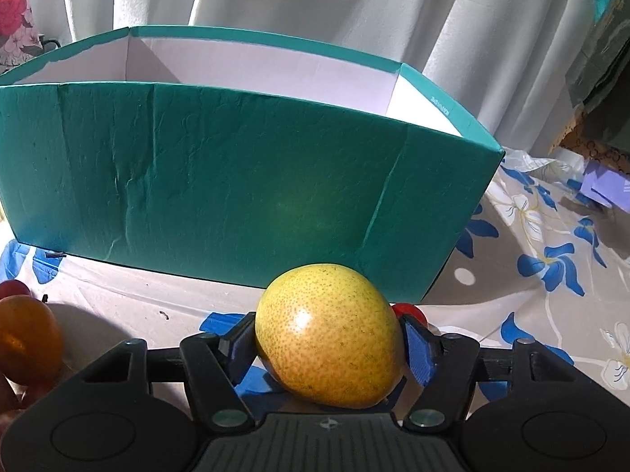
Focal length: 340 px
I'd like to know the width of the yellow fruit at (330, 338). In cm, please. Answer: 5.2 centimeters
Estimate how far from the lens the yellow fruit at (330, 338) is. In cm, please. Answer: 10.4 centimeters
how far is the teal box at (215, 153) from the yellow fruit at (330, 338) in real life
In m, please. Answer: 0.085 meters
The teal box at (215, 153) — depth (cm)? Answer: 12.9 centimeters
